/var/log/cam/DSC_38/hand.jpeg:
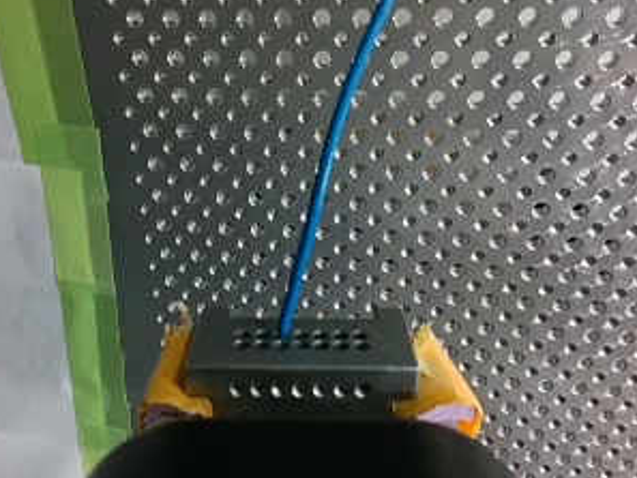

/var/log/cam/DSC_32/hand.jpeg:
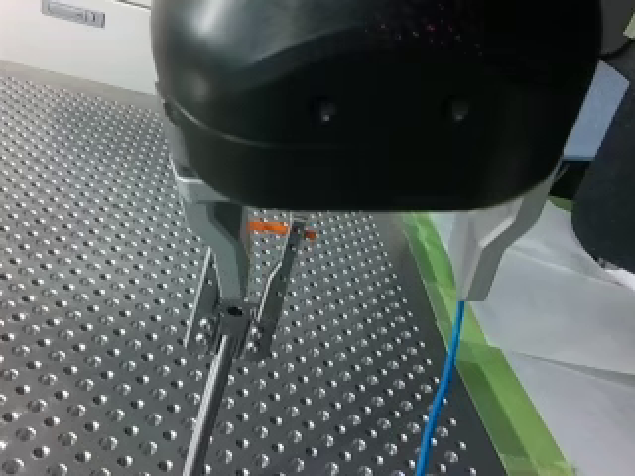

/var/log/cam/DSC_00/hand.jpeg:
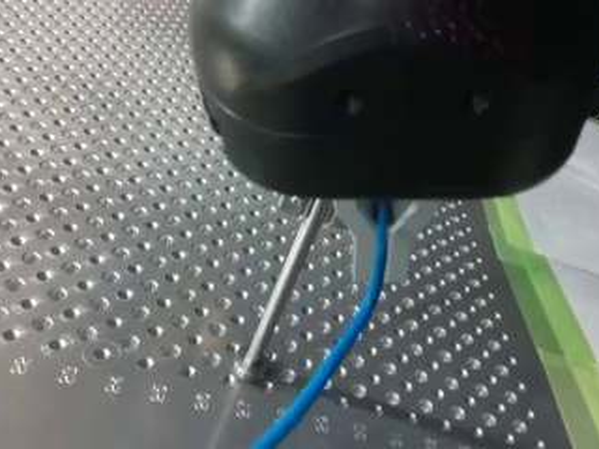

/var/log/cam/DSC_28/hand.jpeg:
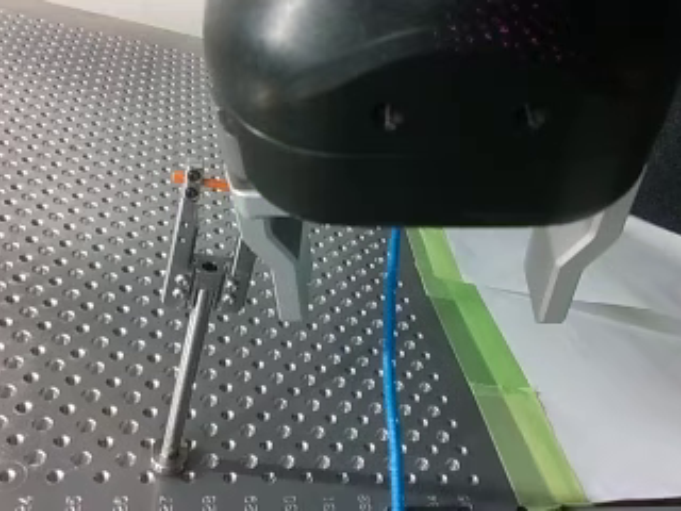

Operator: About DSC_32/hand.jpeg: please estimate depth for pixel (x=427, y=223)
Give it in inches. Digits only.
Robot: 27
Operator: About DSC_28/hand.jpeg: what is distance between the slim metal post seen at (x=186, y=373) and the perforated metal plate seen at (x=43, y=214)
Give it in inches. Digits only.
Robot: 9
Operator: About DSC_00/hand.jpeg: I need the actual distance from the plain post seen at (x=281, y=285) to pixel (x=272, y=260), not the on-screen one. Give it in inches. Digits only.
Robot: 4
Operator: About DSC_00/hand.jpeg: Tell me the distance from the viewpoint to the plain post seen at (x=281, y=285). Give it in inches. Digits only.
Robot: 10
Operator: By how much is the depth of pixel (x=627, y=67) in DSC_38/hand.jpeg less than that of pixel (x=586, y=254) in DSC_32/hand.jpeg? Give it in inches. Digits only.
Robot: 20
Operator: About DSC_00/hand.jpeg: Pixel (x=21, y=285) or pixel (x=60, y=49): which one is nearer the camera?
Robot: pixel (x=21, y=285)
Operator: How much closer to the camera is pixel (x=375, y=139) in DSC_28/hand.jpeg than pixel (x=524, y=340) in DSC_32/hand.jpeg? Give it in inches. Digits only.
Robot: 17
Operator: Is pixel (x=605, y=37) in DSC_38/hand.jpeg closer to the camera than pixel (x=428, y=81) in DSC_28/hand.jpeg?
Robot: No.
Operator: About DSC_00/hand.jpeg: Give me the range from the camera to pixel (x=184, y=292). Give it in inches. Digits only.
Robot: 13
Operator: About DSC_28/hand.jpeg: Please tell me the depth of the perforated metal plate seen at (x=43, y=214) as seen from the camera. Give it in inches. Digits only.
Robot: 18
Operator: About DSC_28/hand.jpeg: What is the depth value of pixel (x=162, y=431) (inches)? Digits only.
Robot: 13
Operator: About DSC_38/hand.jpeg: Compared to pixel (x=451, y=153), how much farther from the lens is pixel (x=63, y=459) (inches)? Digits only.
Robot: 6
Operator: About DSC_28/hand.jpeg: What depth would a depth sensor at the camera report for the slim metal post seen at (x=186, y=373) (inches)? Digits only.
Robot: 11
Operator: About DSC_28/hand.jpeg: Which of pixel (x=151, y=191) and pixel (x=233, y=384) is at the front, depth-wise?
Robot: pixel (x=233, y=384)
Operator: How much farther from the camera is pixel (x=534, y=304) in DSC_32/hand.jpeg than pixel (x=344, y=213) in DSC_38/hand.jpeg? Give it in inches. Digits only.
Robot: 9
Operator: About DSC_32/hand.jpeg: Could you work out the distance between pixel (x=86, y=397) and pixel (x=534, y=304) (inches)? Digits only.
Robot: 17
